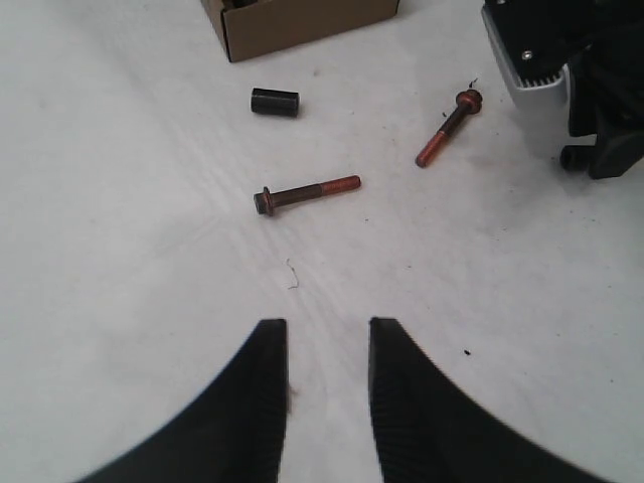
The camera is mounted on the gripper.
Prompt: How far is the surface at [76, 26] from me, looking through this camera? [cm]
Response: 40.7

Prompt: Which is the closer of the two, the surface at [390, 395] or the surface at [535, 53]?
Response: surface at [390, 395]

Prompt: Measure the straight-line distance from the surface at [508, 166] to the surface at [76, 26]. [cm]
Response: 35.6

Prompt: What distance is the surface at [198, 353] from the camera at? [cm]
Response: 29.0

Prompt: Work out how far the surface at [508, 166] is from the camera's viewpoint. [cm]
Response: 35.8

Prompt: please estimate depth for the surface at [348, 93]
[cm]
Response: 38.5

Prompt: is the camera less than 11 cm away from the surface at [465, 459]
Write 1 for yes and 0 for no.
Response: 1

